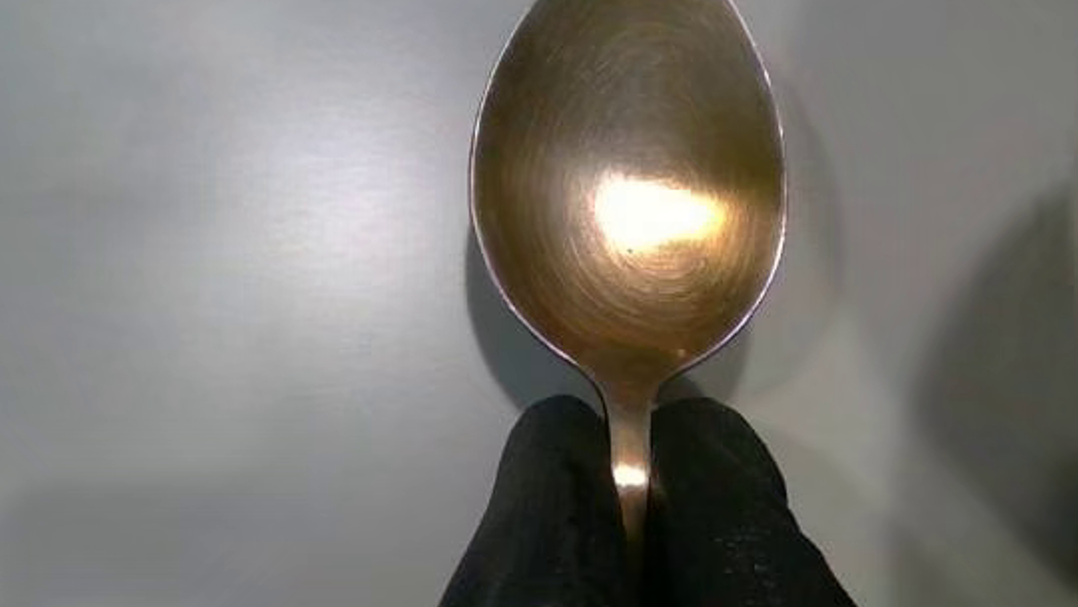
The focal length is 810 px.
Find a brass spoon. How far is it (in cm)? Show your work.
Pixel: (625, 140)
Edge pixels: (505, 300), (783, 154)
Apparent size = sqrt((783 - 505)^2 + (300 - 154)^2) = 314 px
Actual size: about 4.3 cm
Distance from the camera = focal length * actual size / apparent size = 810 * 4.3 / 314 = 11.1 cm
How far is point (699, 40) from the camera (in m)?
0.11
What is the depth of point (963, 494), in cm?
12.0
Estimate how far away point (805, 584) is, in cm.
6.7
